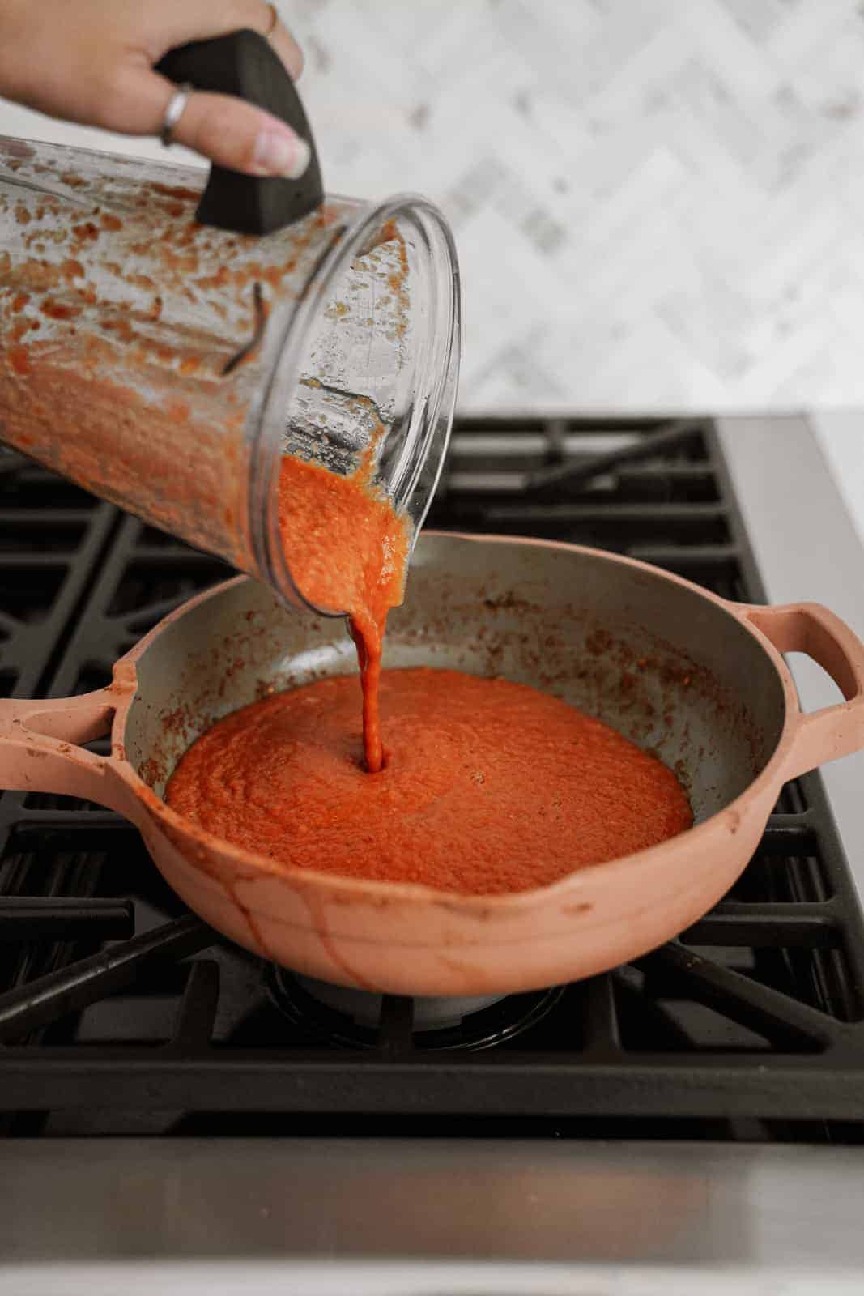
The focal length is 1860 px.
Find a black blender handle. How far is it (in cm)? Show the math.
Location: (270, 94)
Edges: (223, 36), (272, 231)
Span in the image = √((272 − 223)² + (231 − 36)²) = 201 px
Actual span ≈ 6.9 cm
Depth = focal length × actual span ÷ span in the image = 1860 × 6.9 ÷ 201 = 63.9 cm
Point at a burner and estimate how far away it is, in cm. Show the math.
Location: (427, 1014)
Edges: (274, 1003), (542, 1019)
Span in the image = √((542 − 274)² + (1019 − 1003)²) = 268 px
Actual span ≈ 10.0 cm
Depth = focal length × actual span ÷ span in the image = 1860 × 10.0 ÷ 268 = 69.4 cm
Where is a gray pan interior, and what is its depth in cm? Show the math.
Location: (492, 634)
Edges: (151, 650), (772, 665)
Span in the image = √((772 − 151)² + (665 − 650)²) = 621 px
Actual span ≈ 28.2 cm
Depth = focal length × actual span ÷ span in the image = 1860 × 28.2 ÷ 621 = 84.5 cm
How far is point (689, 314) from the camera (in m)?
1.141
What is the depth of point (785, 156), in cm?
108.8
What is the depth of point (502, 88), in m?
1.074
